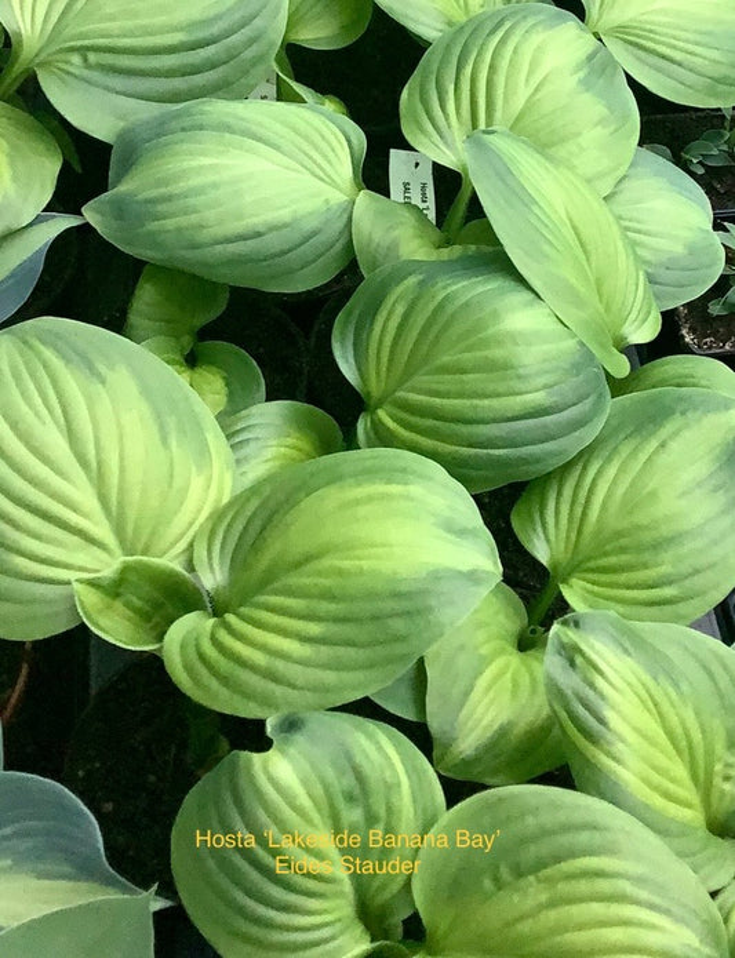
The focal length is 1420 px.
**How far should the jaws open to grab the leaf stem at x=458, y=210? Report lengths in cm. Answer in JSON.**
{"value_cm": 0.8}

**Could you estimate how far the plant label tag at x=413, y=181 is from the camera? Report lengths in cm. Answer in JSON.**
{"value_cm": 72.5}

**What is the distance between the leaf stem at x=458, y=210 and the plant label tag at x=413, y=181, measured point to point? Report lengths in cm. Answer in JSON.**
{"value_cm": 6.4}

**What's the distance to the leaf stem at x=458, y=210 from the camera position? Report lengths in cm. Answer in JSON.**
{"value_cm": 67.0}

